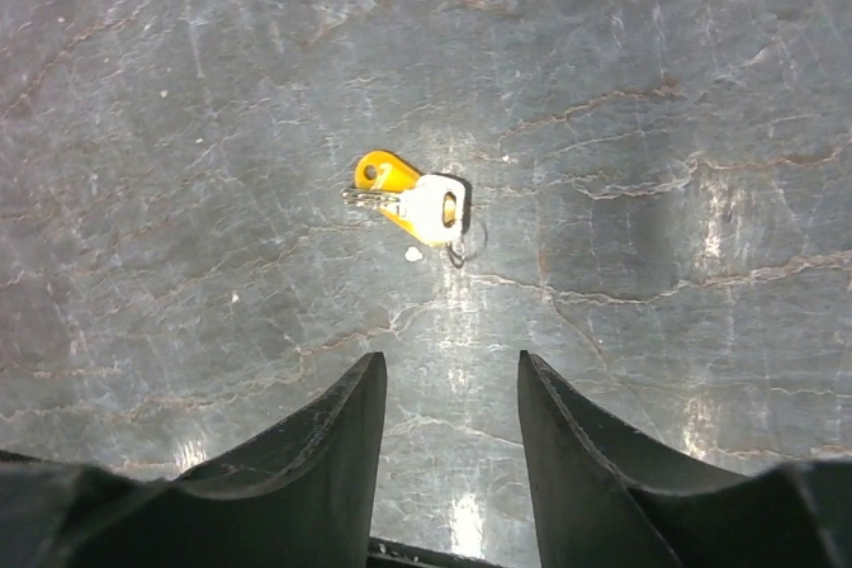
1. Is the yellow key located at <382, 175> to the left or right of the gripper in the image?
left
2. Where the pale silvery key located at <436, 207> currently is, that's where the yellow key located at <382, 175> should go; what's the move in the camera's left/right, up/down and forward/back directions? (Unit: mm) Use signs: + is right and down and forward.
[22, 14, -5]
